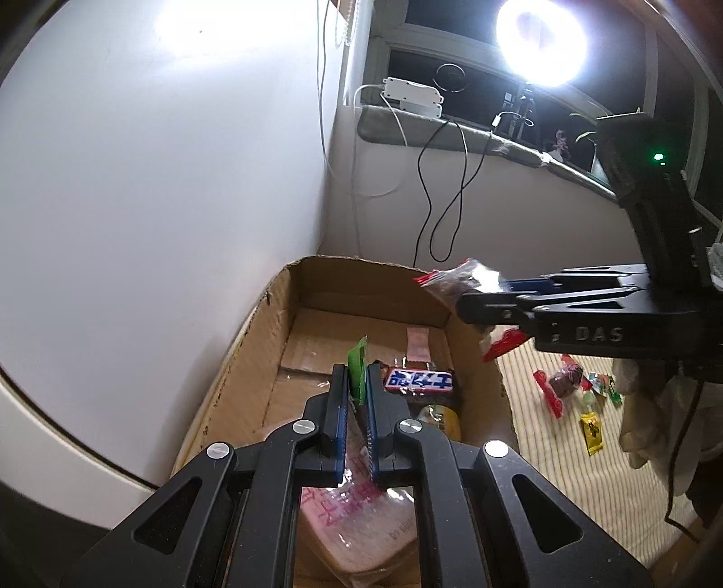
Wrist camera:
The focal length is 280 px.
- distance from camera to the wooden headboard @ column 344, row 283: no wooden headboard in this image
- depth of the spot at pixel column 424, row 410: 19 centimeters
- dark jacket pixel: not in view
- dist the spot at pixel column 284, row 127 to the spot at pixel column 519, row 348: 37 centimeters
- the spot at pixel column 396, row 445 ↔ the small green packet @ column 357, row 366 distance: 4 centimeters
